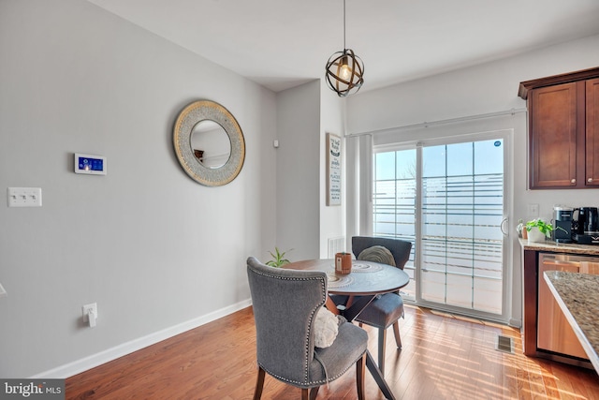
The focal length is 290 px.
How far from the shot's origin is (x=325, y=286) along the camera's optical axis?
130 centimetres

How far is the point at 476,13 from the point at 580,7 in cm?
72

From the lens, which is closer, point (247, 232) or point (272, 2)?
point (272, 2)

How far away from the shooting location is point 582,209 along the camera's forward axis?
238 centimetres

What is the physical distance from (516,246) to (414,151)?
55.0 inches

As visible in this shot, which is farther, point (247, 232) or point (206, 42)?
point (247, 232)

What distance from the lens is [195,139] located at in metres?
2.83

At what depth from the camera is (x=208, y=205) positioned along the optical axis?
9.77 feet

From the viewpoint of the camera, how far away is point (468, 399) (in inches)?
69.7

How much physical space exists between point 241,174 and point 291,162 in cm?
66

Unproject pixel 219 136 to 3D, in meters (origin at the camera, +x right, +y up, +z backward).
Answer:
(-0.84, 0.67, -3.04)

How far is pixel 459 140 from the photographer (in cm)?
309

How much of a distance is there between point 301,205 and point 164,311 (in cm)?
180

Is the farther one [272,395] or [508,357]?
[508,357]

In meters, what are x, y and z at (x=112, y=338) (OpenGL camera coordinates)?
(-1.46, -1.08, -2.26)

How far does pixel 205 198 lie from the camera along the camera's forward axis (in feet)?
9.68

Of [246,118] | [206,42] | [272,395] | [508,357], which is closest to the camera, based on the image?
[272,395]

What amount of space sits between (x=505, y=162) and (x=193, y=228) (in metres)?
3.16

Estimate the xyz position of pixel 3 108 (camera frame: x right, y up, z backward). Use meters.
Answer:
(-1.83, 0.57, -1.78)

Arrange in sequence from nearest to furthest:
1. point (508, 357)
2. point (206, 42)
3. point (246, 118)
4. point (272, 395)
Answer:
point (272, 395)
point (508, 357)
point (206, 42)
point (246, 118)

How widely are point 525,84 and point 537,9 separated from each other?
1.86ft

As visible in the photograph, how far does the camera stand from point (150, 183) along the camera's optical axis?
2.50 metres

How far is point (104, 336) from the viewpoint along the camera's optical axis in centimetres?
221
